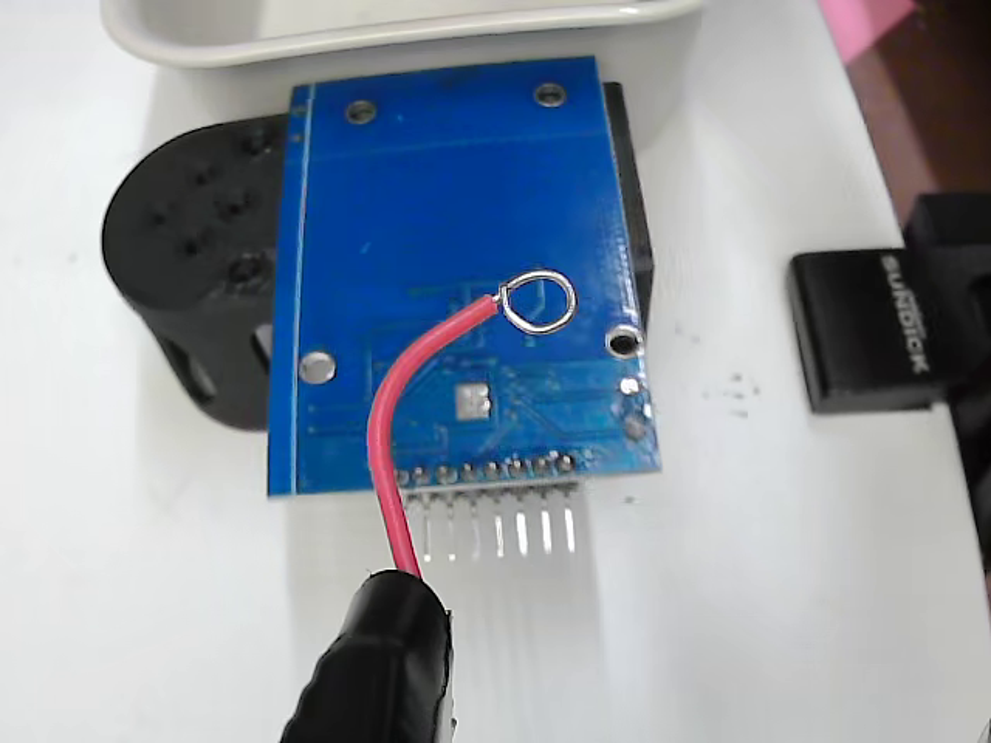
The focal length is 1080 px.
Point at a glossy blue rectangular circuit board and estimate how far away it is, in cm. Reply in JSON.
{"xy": [466, 186], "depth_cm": 27.2}
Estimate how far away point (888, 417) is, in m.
0.311
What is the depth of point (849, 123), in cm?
37.1
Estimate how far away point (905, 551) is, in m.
0.291
